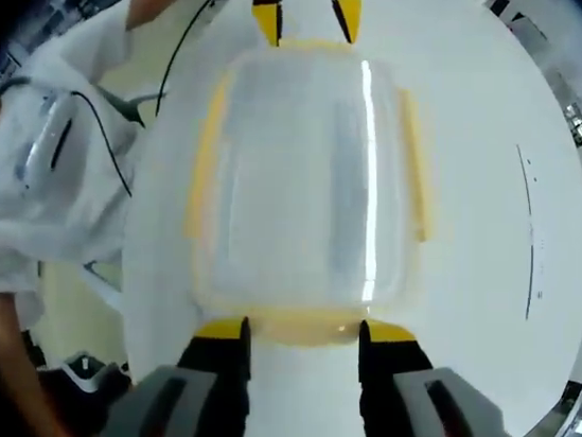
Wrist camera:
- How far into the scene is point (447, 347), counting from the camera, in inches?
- 6.8 inches.
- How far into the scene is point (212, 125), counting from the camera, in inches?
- 8.9 inches.
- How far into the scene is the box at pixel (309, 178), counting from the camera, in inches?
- 8.3 inches.
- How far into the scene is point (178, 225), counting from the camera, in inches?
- 8.1 inches.
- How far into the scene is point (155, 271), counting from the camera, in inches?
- 7.8 inches.
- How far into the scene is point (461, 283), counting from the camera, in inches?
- 7.4 inches.
